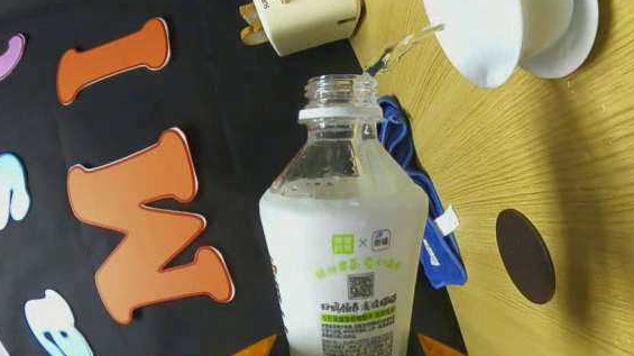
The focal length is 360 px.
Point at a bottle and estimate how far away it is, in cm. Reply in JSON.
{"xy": [340, 203], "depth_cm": 9.6}
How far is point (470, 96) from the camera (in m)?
0.273
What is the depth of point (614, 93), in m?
0.118
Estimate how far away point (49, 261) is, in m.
0.594
